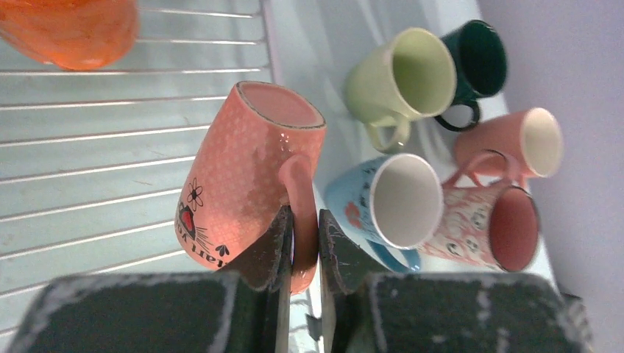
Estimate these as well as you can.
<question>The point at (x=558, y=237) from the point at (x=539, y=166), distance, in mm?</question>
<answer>about 287 millimeters</answer>
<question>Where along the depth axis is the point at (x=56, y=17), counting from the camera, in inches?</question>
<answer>about 6.2 inches</answer>
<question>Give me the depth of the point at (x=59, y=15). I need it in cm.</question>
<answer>about 15.7 centimeters</answer>
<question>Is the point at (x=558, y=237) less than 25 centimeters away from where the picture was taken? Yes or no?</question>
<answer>no</answer>
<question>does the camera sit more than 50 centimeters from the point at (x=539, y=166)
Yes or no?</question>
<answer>no</answer>
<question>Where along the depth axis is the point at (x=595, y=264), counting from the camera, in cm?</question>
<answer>about 53.4 centimeters</answer>
